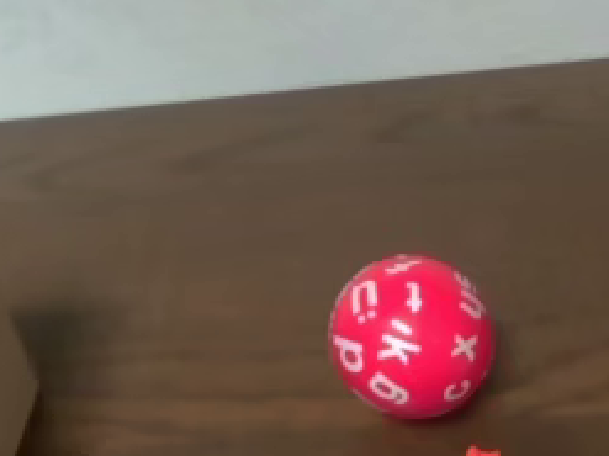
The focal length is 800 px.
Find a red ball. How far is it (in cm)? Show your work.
Pixel: (410, 324)
Opposite edges: (331, 336), (491, 336)
Apparent size = 491 - 331 = 160 px
Actual size ≈ 5.9 cm
Distance from the camera = focal length × actual size / apparent size = 800 × 5.9 / 160 = 29.5 cm
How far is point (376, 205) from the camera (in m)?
0.461
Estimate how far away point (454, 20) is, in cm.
58.9
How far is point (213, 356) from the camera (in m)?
0.367
